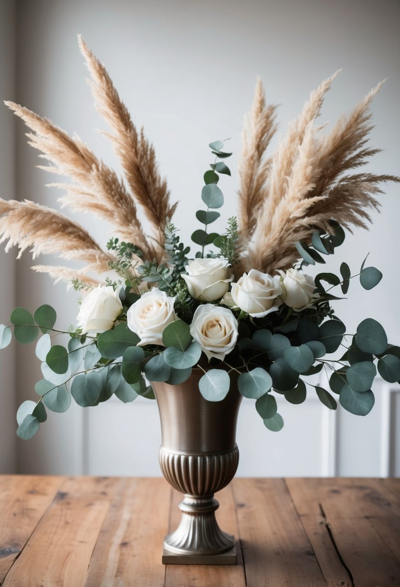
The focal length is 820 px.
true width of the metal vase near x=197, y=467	4.1 in
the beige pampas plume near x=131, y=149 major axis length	13.9 in
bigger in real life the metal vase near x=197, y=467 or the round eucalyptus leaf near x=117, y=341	the metal vase
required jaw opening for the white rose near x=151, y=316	3.0 in
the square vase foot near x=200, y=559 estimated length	4.2 in
